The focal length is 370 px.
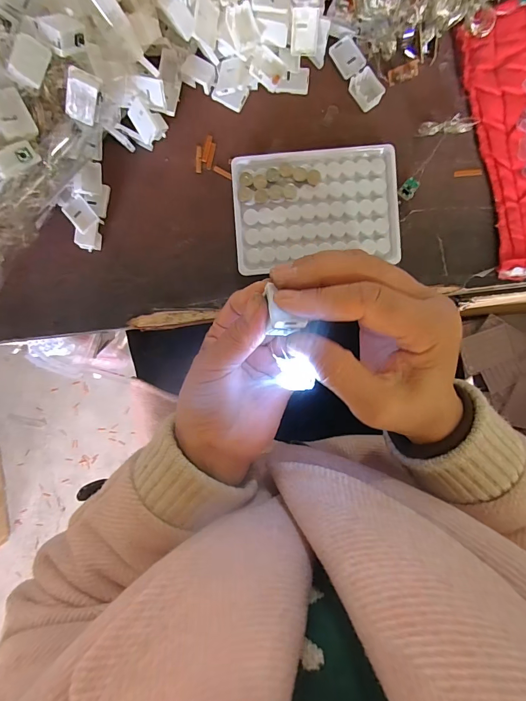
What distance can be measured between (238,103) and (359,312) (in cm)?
23.4

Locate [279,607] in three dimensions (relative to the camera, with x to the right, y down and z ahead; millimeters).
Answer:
(8, 128, 184)

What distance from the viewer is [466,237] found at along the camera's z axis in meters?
0.303

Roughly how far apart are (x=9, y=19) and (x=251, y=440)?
1.010ft

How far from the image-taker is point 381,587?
0.554ft

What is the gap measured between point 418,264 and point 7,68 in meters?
0.307

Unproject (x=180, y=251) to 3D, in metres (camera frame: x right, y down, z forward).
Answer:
(-0.070, -0.083, 0.311)

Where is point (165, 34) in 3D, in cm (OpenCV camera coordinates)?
(-7.8, -25.3, 29.4)

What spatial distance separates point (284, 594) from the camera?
0.191 m

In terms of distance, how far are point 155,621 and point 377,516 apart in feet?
0.409

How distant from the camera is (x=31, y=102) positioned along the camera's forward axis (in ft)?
0.766

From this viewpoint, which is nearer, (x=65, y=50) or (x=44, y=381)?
(x=65, y=50)

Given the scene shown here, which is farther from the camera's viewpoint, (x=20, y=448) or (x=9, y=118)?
(x=20, y=448)

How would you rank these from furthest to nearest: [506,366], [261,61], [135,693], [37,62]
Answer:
[506,366] > [261,61] > [37,62] > [135,693]

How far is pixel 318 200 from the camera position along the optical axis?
11.73 inches

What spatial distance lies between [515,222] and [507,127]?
0.075 metres

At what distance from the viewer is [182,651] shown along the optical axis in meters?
0.173

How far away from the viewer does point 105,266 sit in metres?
0.313

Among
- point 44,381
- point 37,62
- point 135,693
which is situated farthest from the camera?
point 44,381

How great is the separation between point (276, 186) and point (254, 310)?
147 mm

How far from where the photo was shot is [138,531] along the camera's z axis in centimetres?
24.9

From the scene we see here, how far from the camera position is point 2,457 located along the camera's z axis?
105.6 centimetres

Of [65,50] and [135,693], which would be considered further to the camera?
[65,50]
